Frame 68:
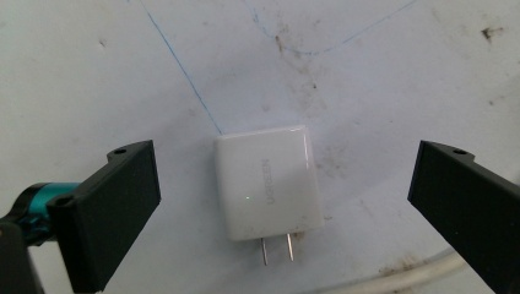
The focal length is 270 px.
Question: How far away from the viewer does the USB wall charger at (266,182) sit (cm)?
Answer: 12.0

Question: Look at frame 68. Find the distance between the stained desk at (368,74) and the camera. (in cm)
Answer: 15.6

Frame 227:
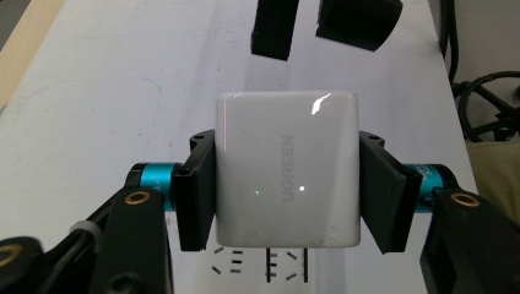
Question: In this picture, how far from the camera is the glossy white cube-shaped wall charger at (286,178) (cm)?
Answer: 7.8

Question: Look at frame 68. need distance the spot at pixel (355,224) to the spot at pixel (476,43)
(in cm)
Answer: 13.2

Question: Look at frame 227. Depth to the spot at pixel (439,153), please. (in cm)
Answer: 23.3

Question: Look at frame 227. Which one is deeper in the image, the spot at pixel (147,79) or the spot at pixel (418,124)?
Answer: spot at pixel (147,79)

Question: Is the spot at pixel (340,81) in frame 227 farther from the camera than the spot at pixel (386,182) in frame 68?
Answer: Yep

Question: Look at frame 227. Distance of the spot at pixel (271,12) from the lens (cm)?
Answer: 15.1

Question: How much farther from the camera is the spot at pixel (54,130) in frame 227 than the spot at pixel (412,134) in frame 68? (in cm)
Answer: 14.8

